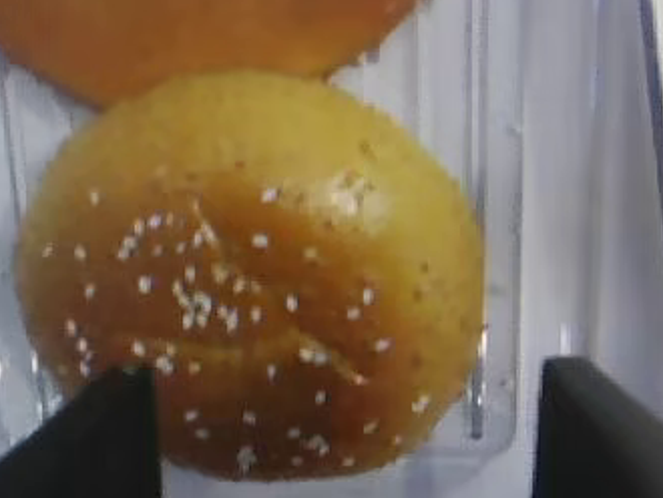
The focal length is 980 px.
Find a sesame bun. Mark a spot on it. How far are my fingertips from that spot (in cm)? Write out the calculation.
Where the fingertips would meet: at (342, 473), depth ≈ 12.1 cm
Sesame bun: at (244, 233), depth ≈ 17.0 cm
Ahead = object depth − fingertip depth = 17.0 − 12.1 = 4.9 cm
Right of the fingertips ≈ -1.7 cm
Down from the fingertips ≈ -3.0 cm
Total distance = √(ahead² + right² + down²) = √(4.9² + (-1.7)² + (-3.0)²) = 6.0 cm
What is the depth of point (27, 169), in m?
0.216
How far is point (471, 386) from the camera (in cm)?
22.5
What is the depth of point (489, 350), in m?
0.222
